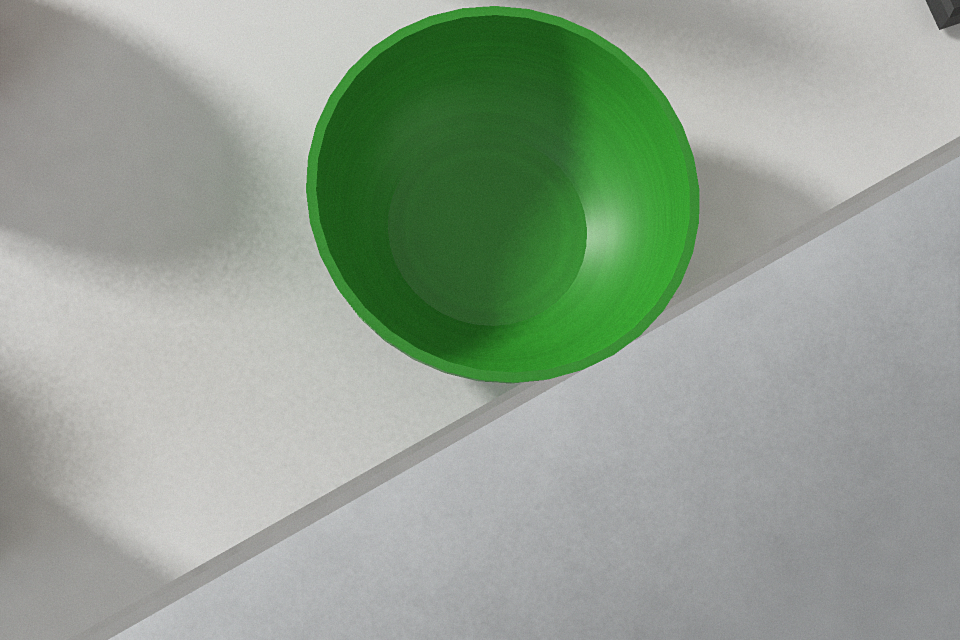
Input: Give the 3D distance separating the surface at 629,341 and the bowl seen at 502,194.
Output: The distance of the surface at 629,341 from the bowl seen at 502,194 is about 7.5 centimetres.
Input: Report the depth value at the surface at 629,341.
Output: From where the picture was taken, the surface at 629,341 is about 65.7 centimetres away.
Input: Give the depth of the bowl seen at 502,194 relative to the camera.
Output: The bowl seen at 502,194 lies at roughly 70.4 centimetres from the camera.
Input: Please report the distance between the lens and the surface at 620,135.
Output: From the lens, the surface at 620,135 is about 69.7 centimetres away.
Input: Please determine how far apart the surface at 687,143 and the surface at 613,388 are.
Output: Taking depth into account, the surface at 687,143 and the surface at 613,388 are 72.1 centimetres apart.
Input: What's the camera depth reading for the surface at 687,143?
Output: The estimated depth of the surface at 687,143 from the camera is 67.7 centimetres.
